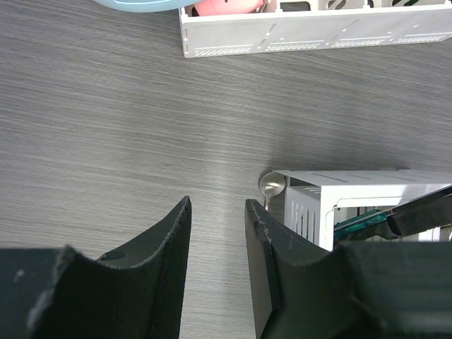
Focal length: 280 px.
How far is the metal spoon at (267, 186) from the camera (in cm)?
34.7
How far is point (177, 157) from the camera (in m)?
0.32
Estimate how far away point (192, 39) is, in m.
0.26
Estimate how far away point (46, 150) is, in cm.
29.9
